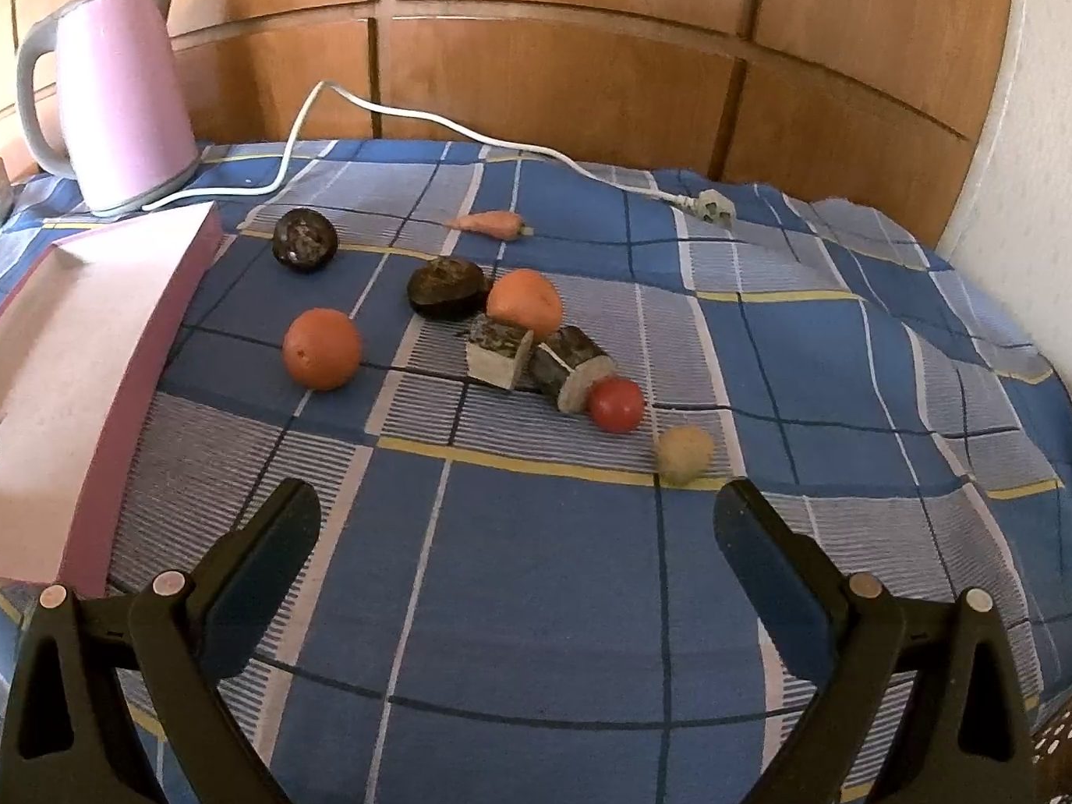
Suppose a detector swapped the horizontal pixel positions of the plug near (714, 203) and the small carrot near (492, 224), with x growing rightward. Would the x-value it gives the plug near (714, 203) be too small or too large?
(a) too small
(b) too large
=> (a) too small
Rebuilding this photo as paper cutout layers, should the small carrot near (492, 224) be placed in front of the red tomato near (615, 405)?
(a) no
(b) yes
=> (a) no
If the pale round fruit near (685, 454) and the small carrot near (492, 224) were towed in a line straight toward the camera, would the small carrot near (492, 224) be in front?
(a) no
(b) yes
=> (a) no
